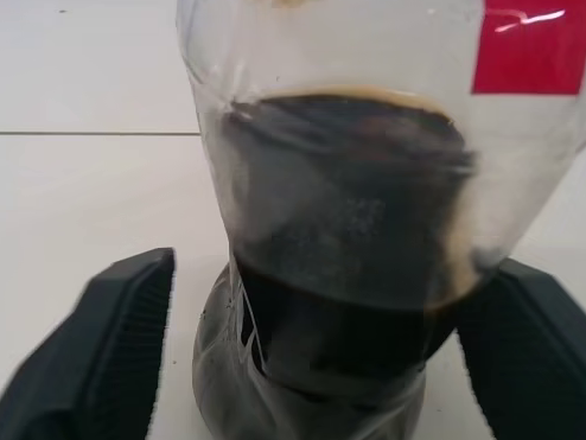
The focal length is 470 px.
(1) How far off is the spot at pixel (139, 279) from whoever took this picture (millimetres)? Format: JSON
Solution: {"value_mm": 78}
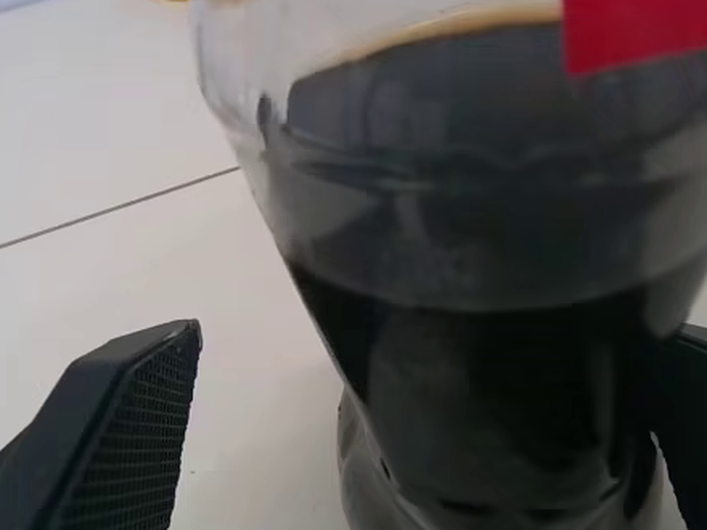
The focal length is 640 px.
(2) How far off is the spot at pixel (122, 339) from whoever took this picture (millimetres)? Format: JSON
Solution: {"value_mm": 92}
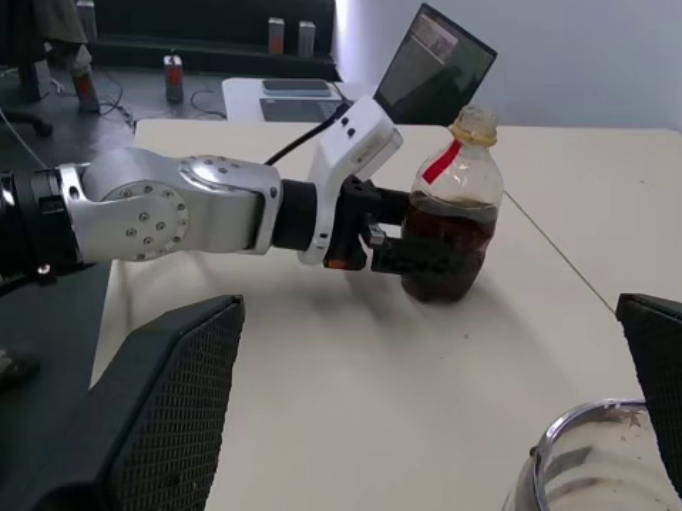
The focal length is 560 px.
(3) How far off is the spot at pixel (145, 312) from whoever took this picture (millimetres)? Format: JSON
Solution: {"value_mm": 379}
